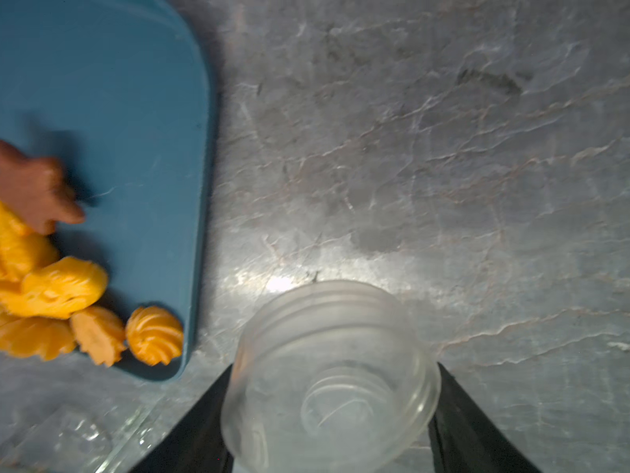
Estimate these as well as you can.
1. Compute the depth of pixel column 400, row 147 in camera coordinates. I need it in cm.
approximately 12.1 centimetres
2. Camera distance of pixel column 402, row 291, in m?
approximately 0.146 metres
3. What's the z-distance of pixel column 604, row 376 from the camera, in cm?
approximately 13.6 centimetres
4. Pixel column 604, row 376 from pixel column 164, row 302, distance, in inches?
approximately 10.5 inches
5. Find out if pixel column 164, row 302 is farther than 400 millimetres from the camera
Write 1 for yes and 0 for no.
0
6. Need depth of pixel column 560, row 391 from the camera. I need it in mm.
approximately 145 millimetres
